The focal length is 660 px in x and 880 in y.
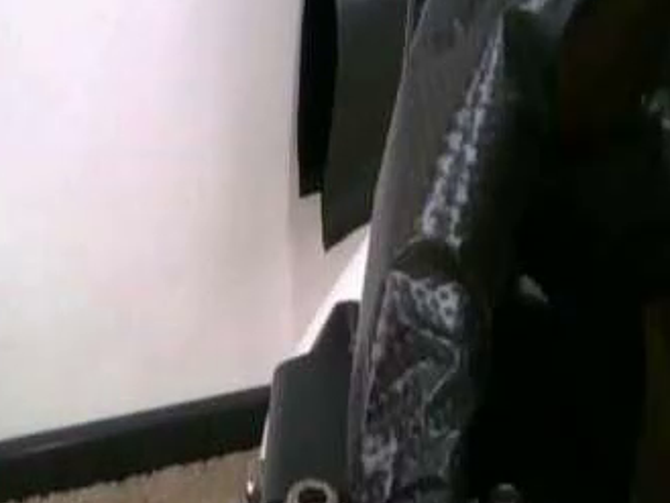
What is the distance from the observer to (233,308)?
0.47 metres

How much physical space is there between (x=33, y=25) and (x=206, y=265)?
0.16 m

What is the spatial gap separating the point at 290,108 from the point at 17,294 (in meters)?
0.18

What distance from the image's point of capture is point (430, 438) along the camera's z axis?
88 millimetres

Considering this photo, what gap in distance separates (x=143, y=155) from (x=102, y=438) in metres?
0.18

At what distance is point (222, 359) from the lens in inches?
19.18

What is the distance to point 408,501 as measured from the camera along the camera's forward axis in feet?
0.28

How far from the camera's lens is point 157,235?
1.346 feet

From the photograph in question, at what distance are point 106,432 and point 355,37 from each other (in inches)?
11.26

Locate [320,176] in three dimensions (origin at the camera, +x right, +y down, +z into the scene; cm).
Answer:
(-0.9, -3.3, 40.1)

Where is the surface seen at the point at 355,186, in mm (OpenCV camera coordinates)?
(11, -27, 384)

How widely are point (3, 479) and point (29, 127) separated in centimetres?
21.8

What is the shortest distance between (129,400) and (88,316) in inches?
2.80

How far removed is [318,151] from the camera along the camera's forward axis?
0.39 m

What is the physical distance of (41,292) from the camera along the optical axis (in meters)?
0.40

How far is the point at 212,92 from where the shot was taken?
0.38 meters

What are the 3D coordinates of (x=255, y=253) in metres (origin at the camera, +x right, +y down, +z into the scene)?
(-0.054, 0.002, 0.448)

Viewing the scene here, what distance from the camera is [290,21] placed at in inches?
14.66
